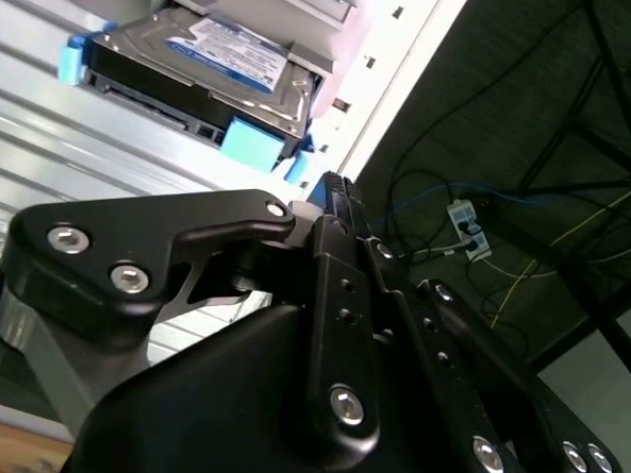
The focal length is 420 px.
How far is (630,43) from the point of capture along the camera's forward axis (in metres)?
1.046

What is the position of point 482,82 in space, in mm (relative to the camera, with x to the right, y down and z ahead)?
(447, -413, 1116)

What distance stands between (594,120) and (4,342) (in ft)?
4.597

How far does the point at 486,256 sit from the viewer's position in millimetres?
1420

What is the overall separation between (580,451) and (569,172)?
1370 millimetres

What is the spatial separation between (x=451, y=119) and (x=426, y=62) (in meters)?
0.925

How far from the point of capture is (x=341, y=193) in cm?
15.4

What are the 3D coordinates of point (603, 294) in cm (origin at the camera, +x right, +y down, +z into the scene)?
(103.0, 20.9, 149.7)

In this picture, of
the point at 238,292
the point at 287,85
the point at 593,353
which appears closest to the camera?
the point at 238,292

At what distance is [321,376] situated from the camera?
6.7 centimetres

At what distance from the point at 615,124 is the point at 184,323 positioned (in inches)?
49.48

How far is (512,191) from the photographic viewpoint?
4.150 feet

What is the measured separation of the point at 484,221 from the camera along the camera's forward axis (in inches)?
52.56

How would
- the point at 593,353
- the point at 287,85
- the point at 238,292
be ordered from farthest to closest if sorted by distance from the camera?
the point at 593,353, the point at 287,85, the point at 238,292

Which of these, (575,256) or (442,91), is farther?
(575,256)

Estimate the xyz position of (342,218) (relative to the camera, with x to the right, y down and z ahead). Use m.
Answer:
(0.009, -0.006, 0.138)

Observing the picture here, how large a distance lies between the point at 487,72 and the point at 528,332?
100.5cm

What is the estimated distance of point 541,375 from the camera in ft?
5.444

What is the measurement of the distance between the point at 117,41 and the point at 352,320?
0.173 m

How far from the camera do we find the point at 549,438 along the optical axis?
8.5 centimetres

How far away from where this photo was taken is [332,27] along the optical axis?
30.4 cm

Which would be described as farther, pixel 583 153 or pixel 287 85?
pixel 583 153

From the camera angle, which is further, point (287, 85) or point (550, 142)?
point (550, 142)
